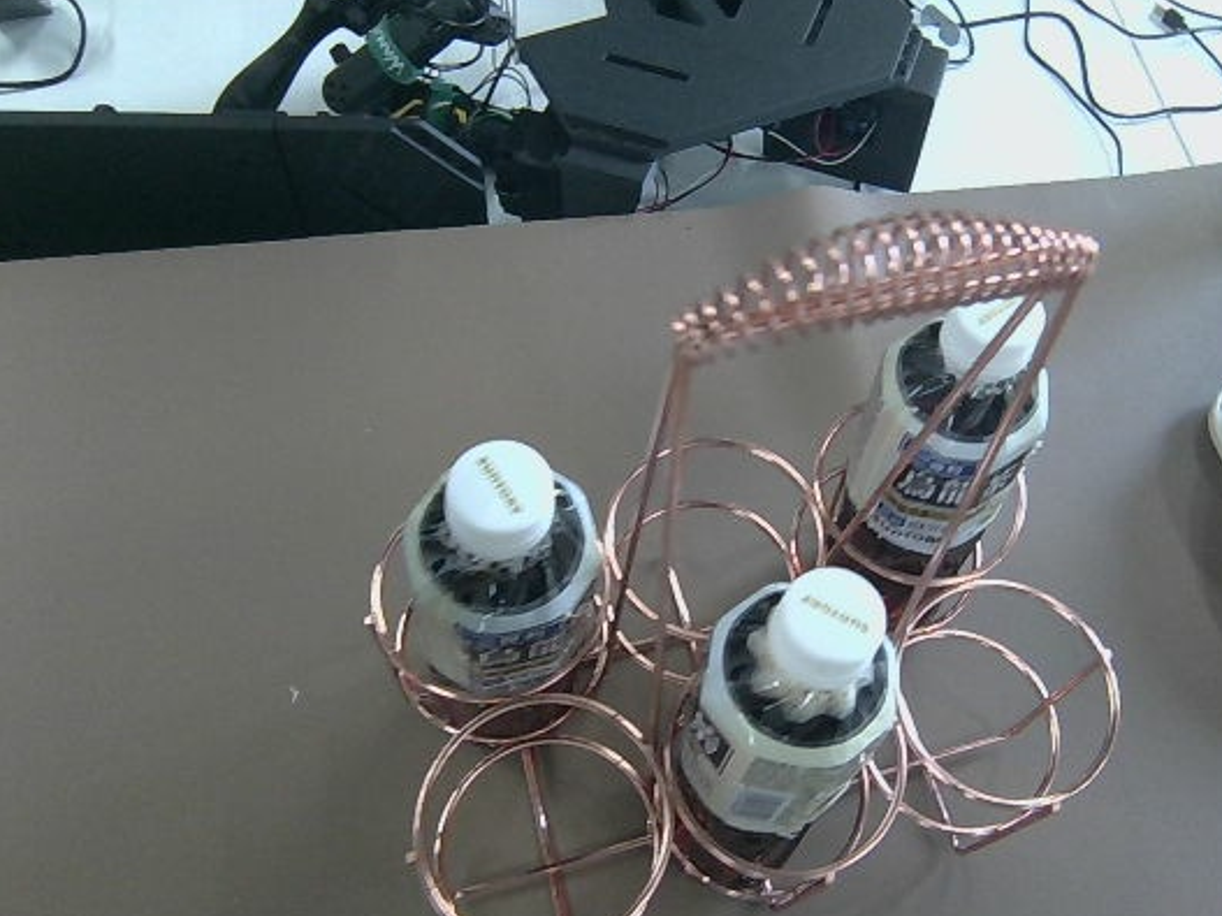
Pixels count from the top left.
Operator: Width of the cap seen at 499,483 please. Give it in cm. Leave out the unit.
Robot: 3.0
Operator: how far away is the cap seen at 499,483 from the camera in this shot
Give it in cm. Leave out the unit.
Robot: 30.1
